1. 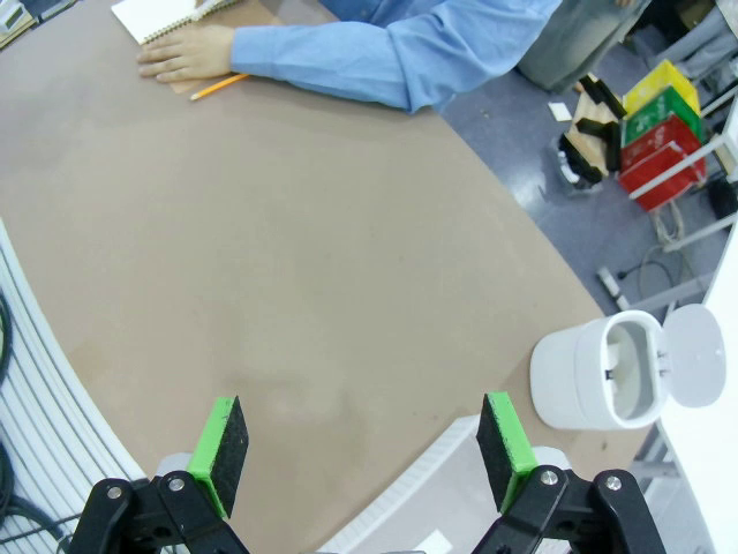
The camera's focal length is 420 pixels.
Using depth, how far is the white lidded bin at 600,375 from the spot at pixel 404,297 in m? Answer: Just about 0.242 m.
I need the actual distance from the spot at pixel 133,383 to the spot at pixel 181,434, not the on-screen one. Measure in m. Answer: Best guess: 0.077 m.
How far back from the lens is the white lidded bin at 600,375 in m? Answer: Somewhere near 0.383 m.
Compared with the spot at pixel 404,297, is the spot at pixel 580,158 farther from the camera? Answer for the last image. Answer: yes
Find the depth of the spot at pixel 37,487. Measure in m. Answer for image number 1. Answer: It's about 0.335 m away.
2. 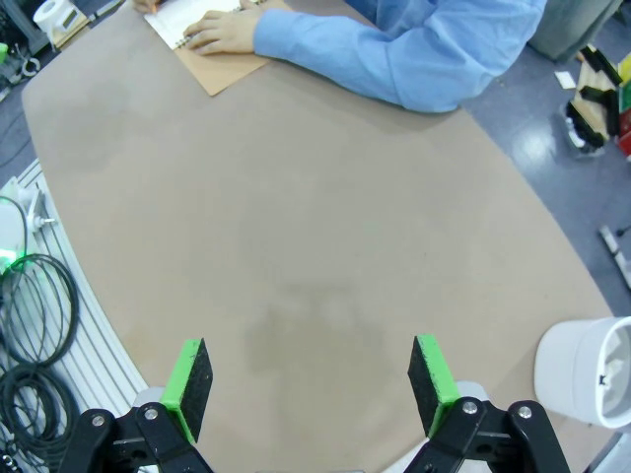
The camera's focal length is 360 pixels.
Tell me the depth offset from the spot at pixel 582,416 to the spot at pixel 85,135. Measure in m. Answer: Estimated 0.176 m.
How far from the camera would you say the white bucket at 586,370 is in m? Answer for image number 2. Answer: Somewhere near 0.303 m.
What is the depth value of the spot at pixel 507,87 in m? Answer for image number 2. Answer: Approximately 1.514 m.
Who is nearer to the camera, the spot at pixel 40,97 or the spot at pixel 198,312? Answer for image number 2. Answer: Looks like the spot at pixel 198,312.
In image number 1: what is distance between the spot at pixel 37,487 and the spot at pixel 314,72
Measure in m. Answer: It's about 0.629 m.
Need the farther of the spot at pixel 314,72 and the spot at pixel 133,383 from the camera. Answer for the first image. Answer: The spot at pixel 314,72 is the farther one.
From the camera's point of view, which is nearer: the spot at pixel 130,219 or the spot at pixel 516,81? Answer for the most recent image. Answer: The nearer one is the spot at pixel 130,219.
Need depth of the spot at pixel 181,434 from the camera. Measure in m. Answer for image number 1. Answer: Roughly 0.397 m.
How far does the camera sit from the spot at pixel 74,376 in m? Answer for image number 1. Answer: Approximately 0.380 m.
